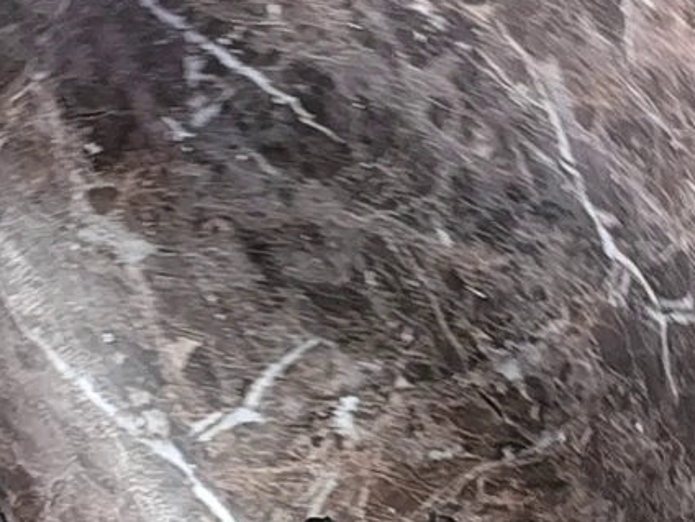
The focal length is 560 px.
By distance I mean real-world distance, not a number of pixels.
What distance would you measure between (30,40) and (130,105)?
0.287 feet

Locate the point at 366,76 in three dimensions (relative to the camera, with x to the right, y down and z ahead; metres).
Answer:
(0.009, -0.095, 0.281)

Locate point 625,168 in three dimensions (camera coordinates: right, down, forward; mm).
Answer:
(152, -51, 279)

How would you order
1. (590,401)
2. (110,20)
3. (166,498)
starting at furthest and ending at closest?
1. (110,20)
2. (590,401)
3. (166,498)

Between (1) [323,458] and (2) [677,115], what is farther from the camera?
(2) [677,115]

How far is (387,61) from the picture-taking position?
28.4cm

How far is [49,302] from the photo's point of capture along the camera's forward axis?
245 mm

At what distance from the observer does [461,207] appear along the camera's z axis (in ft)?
0.878

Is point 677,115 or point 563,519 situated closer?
point 563,519

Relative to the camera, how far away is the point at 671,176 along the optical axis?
28.1 cm

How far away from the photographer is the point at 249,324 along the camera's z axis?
0.249 m

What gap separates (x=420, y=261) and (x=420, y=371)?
0.167ft

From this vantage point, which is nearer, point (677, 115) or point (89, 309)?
point (89, 309)

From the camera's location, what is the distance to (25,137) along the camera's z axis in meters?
0.262

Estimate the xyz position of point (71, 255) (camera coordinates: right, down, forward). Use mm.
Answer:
(-134, -3, 251)

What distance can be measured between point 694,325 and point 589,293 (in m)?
0.069

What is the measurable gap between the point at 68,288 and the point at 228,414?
98mm

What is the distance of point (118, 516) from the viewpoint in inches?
8.86

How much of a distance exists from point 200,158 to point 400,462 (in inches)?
6.71

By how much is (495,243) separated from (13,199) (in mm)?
245

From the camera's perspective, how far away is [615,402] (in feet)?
0.822

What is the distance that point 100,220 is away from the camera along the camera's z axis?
25.5 cm

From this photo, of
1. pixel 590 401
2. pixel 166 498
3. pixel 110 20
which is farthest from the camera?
pixel 110 20
